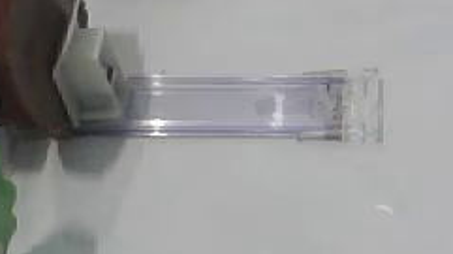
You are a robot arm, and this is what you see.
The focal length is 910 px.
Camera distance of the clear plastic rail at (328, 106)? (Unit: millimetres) Approx. 422 millimetres.
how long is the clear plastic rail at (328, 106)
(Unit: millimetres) Approx. 121 millimetres.
